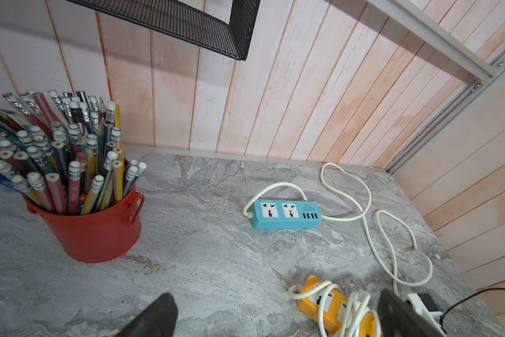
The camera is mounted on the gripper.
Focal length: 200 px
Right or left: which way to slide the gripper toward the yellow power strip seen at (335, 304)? right
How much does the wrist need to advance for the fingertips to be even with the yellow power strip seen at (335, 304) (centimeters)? 14.7
